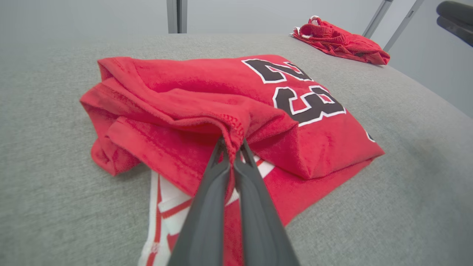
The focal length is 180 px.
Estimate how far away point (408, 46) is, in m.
0.948
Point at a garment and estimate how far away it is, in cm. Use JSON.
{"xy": [342, 44], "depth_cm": 37.2}
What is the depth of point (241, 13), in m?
0.681
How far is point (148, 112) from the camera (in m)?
0.119
